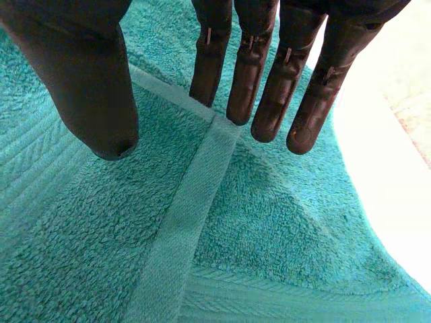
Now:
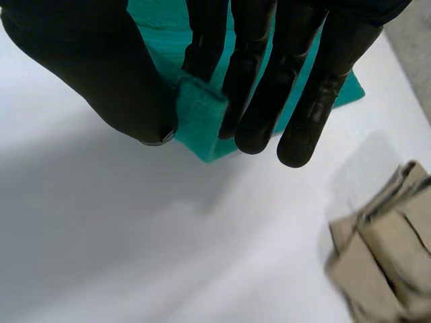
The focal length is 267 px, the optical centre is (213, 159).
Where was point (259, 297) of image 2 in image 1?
out of view
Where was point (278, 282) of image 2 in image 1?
out of view
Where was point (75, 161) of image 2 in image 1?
out of view
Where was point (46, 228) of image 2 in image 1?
out of view
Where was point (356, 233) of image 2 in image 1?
out of view
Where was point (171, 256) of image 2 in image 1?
out of view
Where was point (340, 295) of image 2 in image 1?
out of view
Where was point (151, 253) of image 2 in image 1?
out of view
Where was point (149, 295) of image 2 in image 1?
out of view
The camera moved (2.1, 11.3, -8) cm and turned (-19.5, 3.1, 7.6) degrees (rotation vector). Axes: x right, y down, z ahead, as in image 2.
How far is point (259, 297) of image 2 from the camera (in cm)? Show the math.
In image 1: out of view, so can't triangulate
Depth ≈ 20.2 cm
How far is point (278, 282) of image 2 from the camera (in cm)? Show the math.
In image 1: out of view, so can't triangulate
Depth ≈ 21.5 cm
